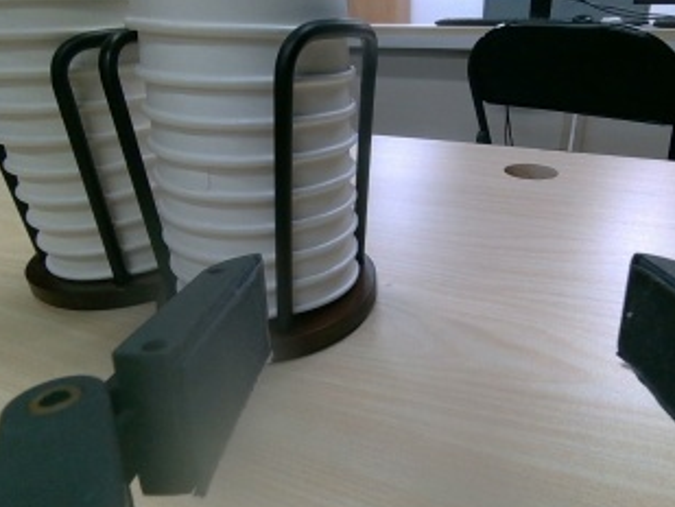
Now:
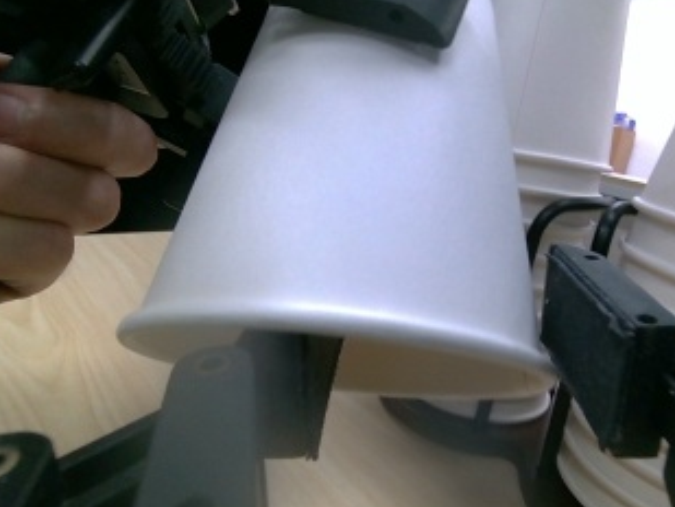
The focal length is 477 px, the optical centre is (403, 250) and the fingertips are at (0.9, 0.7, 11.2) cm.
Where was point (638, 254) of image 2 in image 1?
[157, 75]
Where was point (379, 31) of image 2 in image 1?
out of view
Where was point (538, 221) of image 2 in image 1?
[55, 65]
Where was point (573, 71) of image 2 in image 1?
out of view
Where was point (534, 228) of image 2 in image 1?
[55, 73]
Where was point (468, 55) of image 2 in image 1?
out of view
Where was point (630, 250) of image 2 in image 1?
[149, 74]
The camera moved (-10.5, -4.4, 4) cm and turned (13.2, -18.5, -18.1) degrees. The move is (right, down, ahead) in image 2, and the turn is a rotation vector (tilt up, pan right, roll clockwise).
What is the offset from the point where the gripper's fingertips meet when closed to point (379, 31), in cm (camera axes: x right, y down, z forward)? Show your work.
Same point in image 1: out of view, so can't triangulate
Depth by eye ≈ 9.7 cm
Right of the camera = (x − centre x) × depth ÷ focal length = (379 − 403) × 9.7 ÷ 477 = -0.5 cm
Down from the camera = (y − centre y) × depth ÷ focal length = (31 − 250) × 9.7 ÷ 477 = -4.5 cm
From the fingertips = (right, down, depth) − fingertips = (-0.5, -4.5, 9.7) − (0.9, 0.7, 11.2) = (-1.4, -5.2, -1.5) cm
Between the fingers? no
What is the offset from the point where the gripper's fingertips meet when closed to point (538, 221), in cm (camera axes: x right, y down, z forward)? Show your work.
Same point in image 1: (55, 65)
Lens distortion: small
Without the rotation = (55, 65) rotated by (-13.2, 18.5, 18.1) degrees = (306, 141)
Parallax in x = 306 − 538 = -232 px
Pixels from centre = 306 − 403 = -97 px
Depth = (focal length × move right − pixels from centre × move ahead) ÷ parallax = (477 × (-10.5) − (-97) × 4) ÷ (-232) = (-5008.5 − (-388)) ÷ (-232) = -4620.5 ÷ (-232) = 19.9 cm
Right of the camera = (x − centre x) × depth ÷ focal length = (538 − 403) × 19.9 ÷ 477 = 5.6 cm
Down from the camera = (y − centre y) × depth ÷ focal length = (221 − 250) × 19.9 ÷ 477 = -1.2 cm
From the fingertips = (right, down, depth) − fingertips = (5.6, -1.2, 19.9) − (0.9, 0.7, 11.2) = (4.7, -1.9, 8.7) cm
Between the fingers? no
